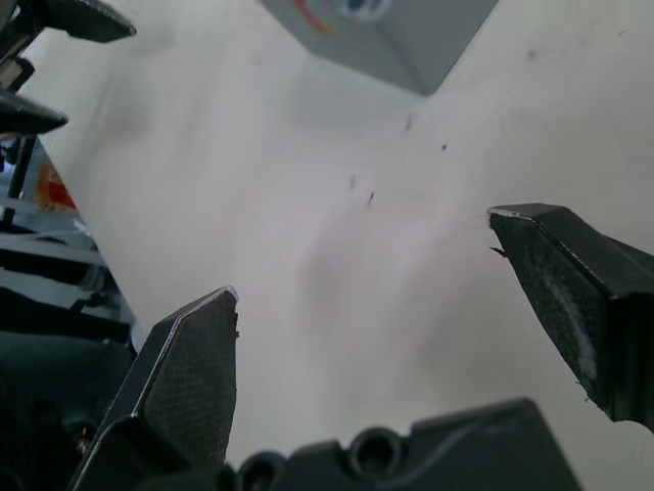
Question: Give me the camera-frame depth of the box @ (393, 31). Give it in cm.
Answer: 12.0

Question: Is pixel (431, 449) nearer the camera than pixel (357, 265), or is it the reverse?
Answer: pixel (431, 449)

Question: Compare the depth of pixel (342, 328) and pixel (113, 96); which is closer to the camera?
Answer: pixel (342, 328)

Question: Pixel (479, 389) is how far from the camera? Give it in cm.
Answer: 10.4

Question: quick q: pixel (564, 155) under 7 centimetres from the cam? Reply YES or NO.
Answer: NO.

